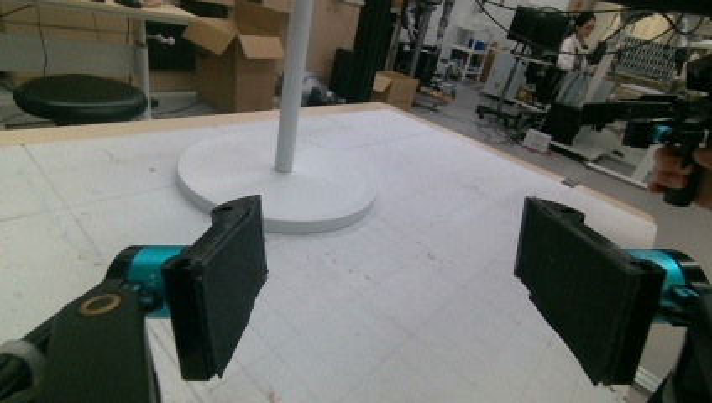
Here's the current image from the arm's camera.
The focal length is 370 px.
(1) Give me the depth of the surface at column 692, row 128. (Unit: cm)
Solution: 33.8 centimetres
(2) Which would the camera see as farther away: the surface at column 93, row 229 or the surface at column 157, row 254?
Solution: the surface at column 93, row 229
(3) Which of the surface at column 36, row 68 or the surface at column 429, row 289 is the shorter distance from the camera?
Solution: the surface at column 429, row 289
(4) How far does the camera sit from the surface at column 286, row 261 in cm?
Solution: 28.6 centimetres
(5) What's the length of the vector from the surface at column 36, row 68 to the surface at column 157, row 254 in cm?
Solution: 206.4 centimetres
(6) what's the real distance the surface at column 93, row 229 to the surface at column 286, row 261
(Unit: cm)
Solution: 14.6 centimetres
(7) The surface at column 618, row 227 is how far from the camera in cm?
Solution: 48.3 centimetres
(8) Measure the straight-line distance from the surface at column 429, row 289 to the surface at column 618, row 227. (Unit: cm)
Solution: 35.3 centimetres
